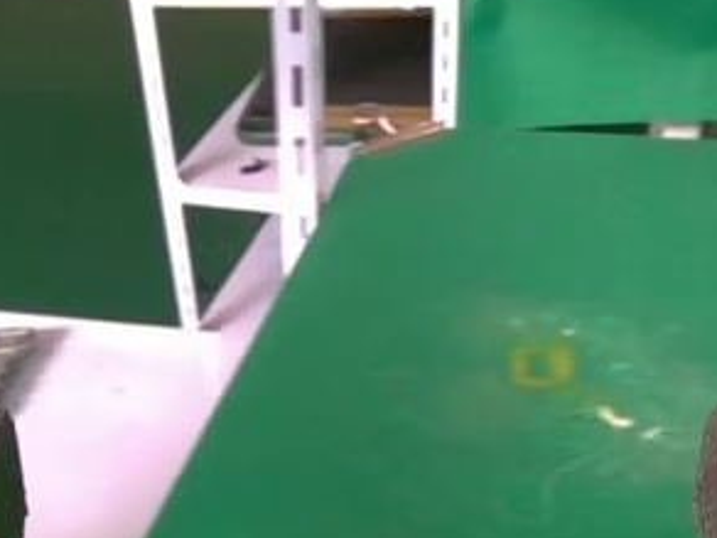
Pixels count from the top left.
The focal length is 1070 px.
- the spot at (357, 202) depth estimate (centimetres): 72.1
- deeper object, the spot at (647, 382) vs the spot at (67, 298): spot at (67, 298)
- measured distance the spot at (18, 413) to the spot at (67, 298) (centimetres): 148.4
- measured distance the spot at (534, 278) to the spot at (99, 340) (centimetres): 34.3
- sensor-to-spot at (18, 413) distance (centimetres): 72.3
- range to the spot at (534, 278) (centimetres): 63.8
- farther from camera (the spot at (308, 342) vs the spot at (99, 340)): spot at (99, 340)
